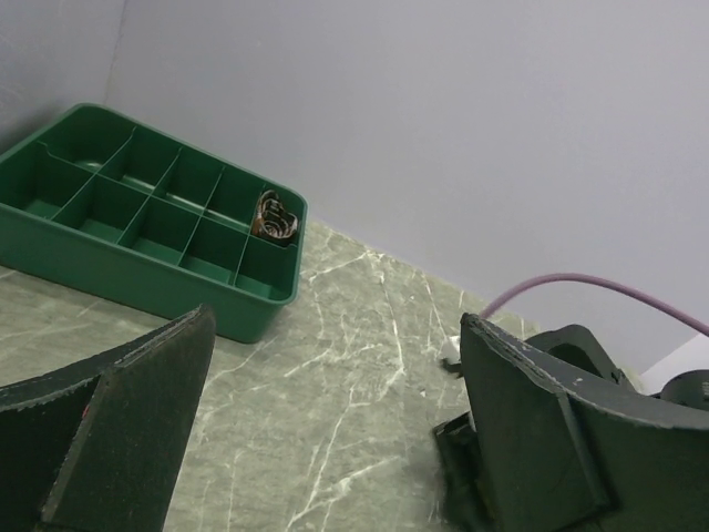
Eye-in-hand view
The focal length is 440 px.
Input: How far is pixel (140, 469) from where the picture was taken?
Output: about 10 cm
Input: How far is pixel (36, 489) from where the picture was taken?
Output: about 7 cm
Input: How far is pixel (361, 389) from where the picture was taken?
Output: about 53 cm
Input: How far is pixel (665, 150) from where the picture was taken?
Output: about 68 cm
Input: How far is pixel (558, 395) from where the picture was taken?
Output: about 8 cm
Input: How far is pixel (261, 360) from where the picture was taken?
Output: about 49 cm
